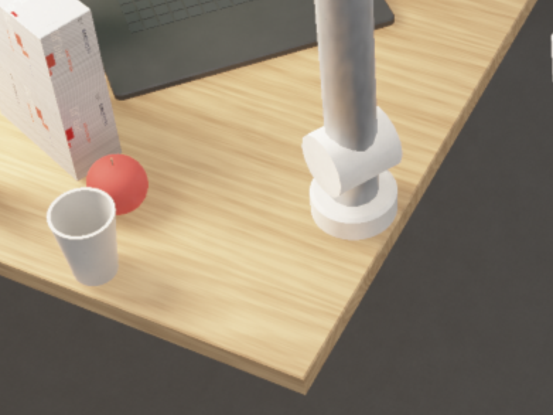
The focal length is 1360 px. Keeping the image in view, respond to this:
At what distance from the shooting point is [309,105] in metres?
1.58

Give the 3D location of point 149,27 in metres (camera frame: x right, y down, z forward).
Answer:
(-0.156, -0.221, 1.675)

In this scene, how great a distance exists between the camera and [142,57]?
64.61 inches

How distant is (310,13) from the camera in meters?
1.67

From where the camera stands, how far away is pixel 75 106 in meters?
1.46

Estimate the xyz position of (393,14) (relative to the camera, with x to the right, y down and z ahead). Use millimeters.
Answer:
(144, -236, 1664)

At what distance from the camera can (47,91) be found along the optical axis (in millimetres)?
1439

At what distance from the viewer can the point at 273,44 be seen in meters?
1.64

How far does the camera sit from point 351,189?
1.41 meters

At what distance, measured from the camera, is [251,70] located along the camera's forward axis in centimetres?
163.1

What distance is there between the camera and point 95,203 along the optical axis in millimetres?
1406

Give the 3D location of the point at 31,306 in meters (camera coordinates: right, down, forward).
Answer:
(-0.434, 0.176, 2.422)
